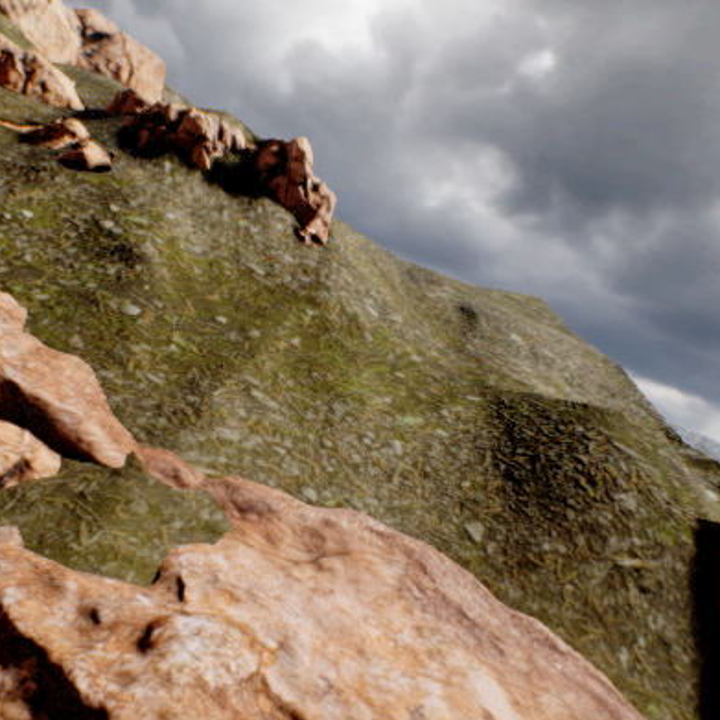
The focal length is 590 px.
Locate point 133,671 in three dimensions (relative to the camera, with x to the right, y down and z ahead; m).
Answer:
(-6.57, 9.01, 16.29)

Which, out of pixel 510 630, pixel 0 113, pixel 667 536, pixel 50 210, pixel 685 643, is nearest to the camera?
pixel 510 630

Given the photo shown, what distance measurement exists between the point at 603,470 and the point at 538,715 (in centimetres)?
2026

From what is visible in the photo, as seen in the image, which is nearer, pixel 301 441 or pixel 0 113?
pixel 301 441

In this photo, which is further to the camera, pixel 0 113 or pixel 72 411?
pixel 0 113

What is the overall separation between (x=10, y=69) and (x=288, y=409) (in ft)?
193

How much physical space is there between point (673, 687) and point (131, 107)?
74731 mm

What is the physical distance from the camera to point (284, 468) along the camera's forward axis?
3224 cm

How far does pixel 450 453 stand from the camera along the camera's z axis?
40.1 meters

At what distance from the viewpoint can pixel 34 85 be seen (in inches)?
2700

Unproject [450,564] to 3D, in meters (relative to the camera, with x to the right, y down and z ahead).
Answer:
(4.60, 10.57, 29.85)

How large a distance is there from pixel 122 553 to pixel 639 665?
26305 mm

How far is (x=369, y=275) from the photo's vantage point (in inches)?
2633

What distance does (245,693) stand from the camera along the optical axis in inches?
691

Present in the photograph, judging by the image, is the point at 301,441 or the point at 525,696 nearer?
the point at 525,696

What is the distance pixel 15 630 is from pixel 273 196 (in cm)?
5505

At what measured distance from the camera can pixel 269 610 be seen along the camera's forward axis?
72.3ft

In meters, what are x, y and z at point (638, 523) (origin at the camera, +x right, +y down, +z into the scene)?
(17.25, 10.28, 36.65)

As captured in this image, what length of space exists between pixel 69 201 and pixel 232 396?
89.3 feet

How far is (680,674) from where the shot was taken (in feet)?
100

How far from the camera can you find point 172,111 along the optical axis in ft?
205

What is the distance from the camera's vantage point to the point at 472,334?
70100 mm

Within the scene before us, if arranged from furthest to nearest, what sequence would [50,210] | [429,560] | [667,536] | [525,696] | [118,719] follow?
[50,210], [667,536], [429,560], [525,696], [118,719]
